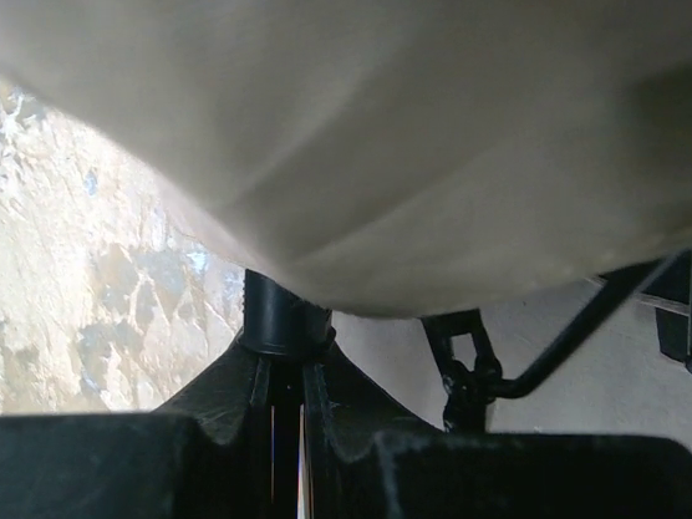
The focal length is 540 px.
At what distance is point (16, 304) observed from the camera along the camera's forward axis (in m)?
0.227

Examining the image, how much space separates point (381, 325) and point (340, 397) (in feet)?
0.292

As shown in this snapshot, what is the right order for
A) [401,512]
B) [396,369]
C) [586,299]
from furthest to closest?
1. [396,369]
2. [586,299]
3. [401,512]

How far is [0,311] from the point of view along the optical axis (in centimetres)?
23.1

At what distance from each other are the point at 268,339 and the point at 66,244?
5.82 inches

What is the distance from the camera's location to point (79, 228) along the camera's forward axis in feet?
0.677

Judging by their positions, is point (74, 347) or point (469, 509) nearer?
point (469, 509)

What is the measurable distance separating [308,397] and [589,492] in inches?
2.36

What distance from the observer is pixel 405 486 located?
0.033m

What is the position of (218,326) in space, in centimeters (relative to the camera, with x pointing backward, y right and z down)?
(-19.7, -4.7, 2.5)

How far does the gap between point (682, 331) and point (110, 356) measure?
0.652ft

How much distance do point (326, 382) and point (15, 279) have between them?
0.631ft

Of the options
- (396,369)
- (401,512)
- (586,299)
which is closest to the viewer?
(401,512)

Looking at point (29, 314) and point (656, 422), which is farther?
point (29, 314)

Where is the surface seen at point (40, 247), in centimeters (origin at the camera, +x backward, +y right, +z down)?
(-21.5, -12.8, -0.5)

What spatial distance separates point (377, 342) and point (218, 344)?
6.1 cm

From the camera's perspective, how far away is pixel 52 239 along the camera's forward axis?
0.212 meters

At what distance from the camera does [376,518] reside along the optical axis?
3.2 cm

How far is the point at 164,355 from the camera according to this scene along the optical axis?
20.8 centimetres

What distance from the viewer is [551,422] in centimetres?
16.8

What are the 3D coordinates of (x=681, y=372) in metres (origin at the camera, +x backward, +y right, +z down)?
(-0.154, 0.090, 0.031)

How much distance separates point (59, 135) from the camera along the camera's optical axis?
19.9cm

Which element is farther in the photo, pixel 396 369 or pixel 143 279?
pixel 143 279
